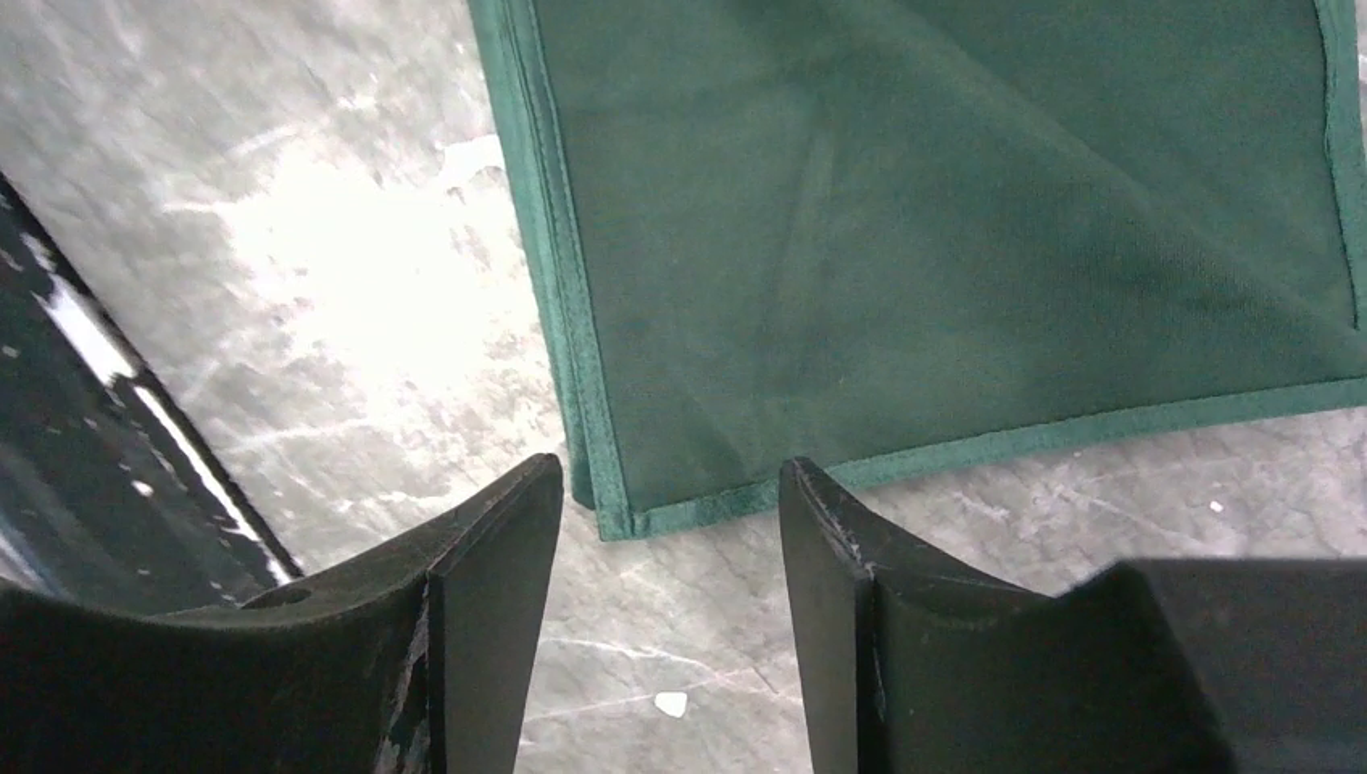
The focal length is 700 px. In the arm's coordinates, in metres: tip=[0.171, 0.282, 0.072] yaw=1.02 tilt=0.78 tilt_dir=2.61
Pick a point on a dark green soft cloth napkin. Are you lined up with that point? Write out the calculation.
Dark green soft cloth napkin: at (937, 234)
Spot straight below the gripper: (682, 429)
Gap right in the picture ~ 0.075 m
Gap up in the picture ~ 0.056 m
Picture right, in the arm's axes = (cos(yaw), sin(yaw)) = (cos(1.02), sin(1.02)) = (0.523, 0.852)
Picture up, in the arm's axes = (-sin(yaw), cos(yaw)) = (-0.852, 0.523)
Move = gap right * picture right + gap up * picture up = 0.075 * (0.523, 0.852) + 0.056 * (-0.852, 0.523) = (-0.008, 0.093) m
Goal = tip + move = (0.171, 0.282) + (-0.008, 0.093) = (0.163, 0.375) m
Length of the move = sqrt((-0.008)**2 + 0.093**2) = 0.093 m
Lined up (within 0.02 m)? 0.093 >= 0.02, so no
